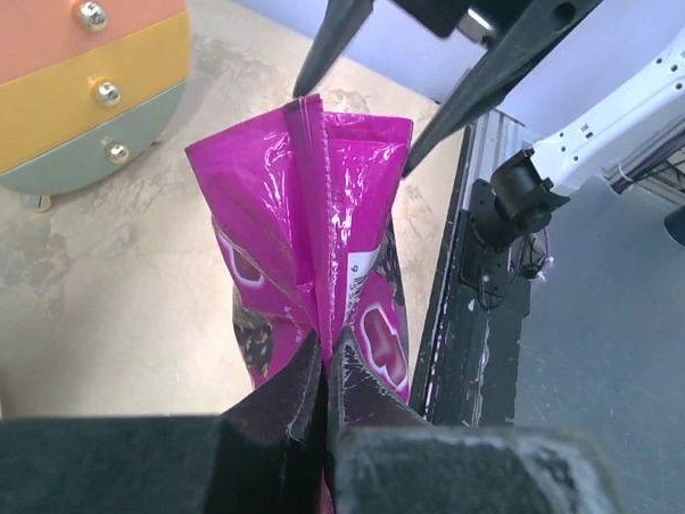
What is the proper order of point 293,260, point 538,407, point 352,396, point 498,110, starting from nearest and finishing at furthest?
point 352,396 → point 293,260 → point 538,407 → point 498,110

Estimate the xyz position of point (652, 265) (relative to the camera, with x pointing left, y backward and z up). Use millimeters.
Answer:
(-536, -741, -15)

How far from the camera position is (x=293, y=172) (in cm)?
13.2

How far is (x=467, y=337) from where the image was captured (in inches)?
21.91

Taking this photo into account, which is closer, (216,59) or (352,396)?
(352,396)

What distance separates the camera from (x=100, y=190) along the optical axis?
0.50 meters

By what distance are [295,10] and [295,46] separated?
0.273 feet

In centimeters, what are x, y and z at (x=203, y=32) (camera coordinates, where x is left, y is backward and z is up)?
(21.3, -68.3, 34.4)

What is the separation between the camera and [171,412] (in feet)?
1.37

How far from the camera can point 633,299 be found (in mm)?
684

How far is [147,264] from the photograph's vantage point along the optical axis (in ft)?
1.57

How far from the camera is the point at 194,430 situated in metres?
0.03

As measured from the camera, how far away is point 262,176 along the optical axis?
0.13 metres

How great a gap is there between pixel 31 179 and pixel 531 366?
589mm

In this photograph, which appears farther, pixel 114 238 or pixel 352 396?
pixel 114 238

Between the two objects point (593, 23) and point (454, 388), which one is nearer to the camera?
point (454, 388)

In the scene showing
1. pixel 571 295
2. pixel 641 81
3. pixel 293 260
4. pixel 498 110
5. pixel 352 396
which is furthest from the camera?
pixel 498 110

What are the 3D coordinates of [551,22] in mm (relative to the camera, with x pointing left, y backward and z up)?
(-77, -159, 86)

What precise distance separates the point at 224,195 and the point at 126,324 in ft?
1.20

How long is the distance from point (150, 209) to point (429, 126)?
419 millimetres

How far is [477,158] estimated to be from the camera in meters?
0.73

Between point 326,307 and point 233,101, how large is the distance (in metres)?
0.57

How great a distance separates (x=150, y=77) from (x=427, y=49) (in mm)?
491
